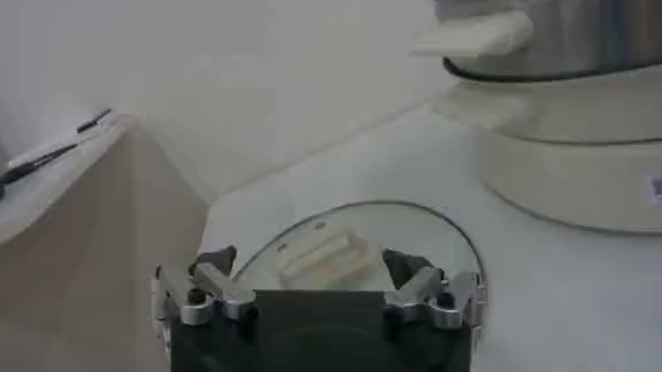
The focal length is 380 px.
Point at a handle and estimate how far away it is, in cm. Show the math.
Position in the image: (490, 35)
Endpoints: (415, 46), (532, 29)
Size in pixels = √((532 − 415)² + (46 − 29)²) = 118 px
Real size ≈ 8.4 cm
Distance = focal length × real size / size in pixels = 380 × 8.4 / 118 = 27.1 cm
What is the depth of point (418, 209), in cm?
43.8
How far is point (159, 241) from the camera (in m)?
0.732
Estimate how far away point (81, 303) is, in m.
0.755
